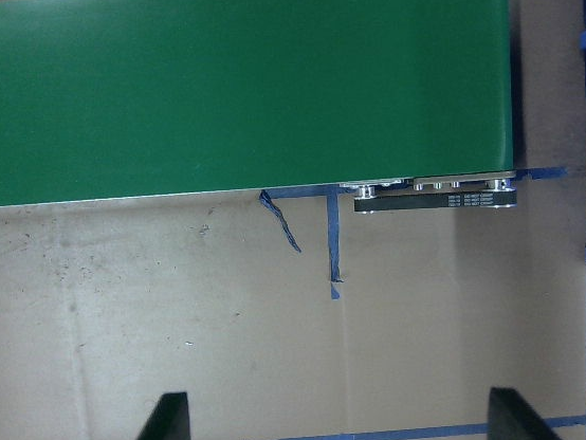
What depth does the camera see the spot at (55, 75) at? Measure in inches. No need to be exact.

Estimated at 15 inches.

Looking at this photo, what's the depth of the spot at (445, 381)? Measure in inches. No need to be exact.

Looks like 18 inches.

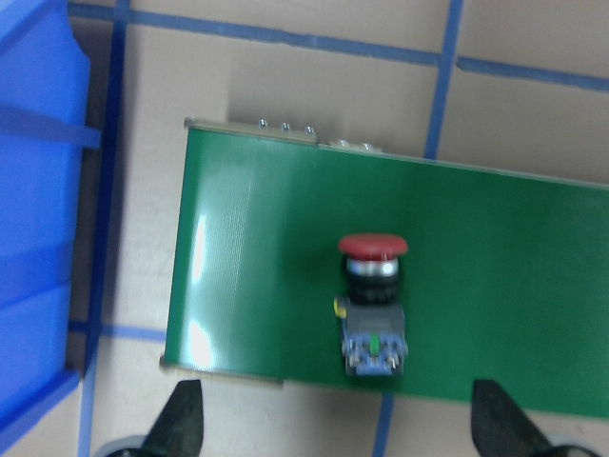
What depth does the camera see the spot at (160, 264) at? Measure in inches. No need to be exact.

Estimated at 14 inches.

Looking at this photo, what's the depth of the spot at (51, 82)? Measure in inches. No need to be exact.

Looks like 11 inches.

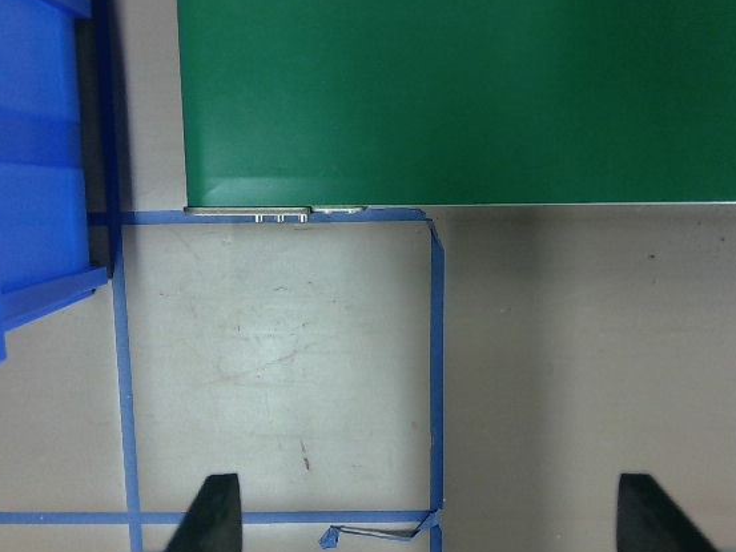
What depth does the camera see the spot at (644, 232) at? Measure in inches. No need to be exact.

Estimated at 18 inches.

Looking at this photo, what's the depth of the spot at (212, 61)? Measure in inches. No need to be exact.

Looks like 15 inches.

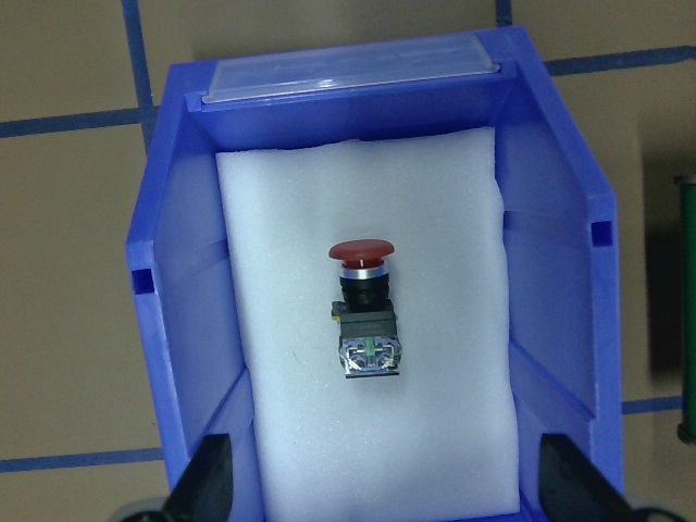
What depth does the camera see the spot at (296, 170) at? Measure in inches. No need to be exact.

Estimated at 12 inches.

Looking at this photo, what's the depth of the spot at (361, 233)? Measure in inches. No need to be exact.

Looks like 12 inches.

